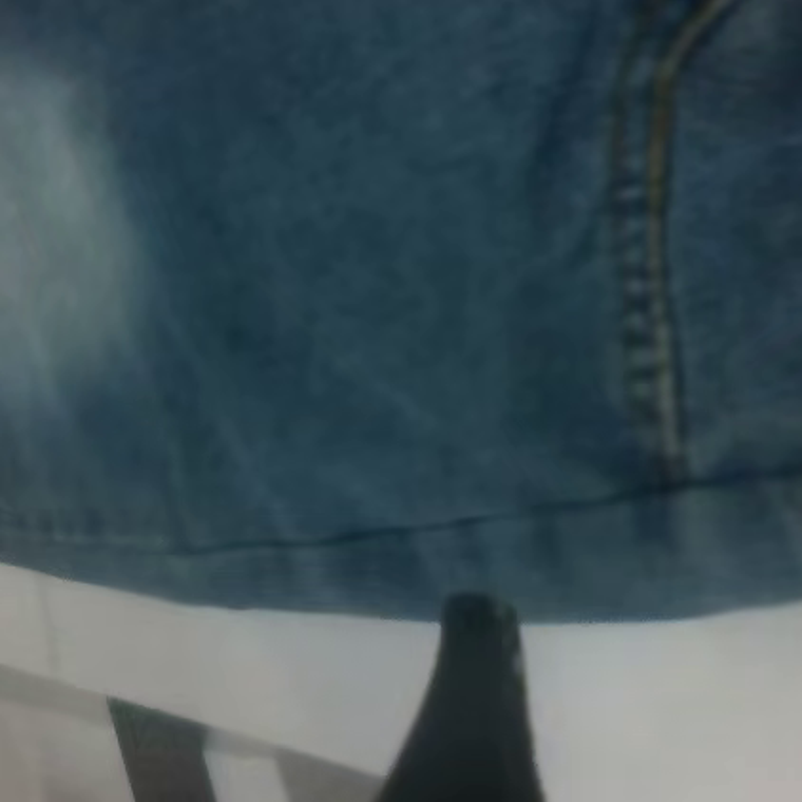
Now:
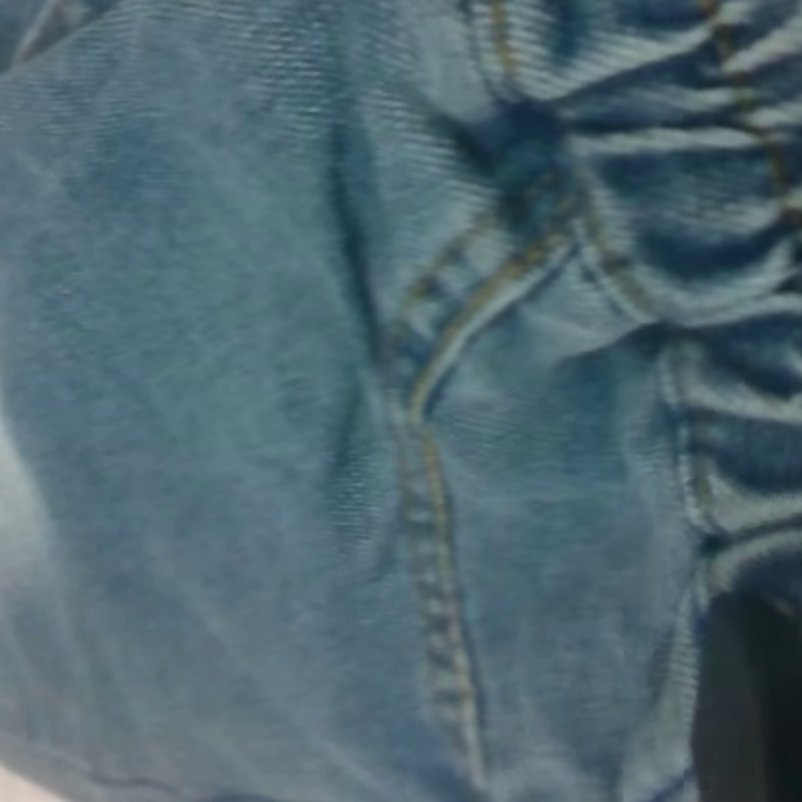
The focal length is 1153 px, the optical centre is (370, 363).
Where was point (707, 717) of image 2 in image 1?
on the gripper
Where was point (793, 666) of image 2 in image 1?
on the gripper
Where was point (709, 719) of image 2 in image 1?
on the gripper
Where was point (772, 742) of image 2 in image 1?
on the gripper
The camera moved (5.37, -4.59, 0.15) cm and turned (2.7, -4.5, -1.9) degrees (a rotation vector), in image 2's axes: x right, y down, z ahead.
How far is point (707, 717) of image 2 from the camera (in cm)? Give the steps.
In image 1: it moves with the camera, so can't triangulate
Depth by eye ~ 12.4 cm
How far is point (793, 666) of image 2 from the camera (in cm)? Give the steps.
In image 1: it moves with the camera, so can't triangulate
Depth by eye ~ 10.8 cm
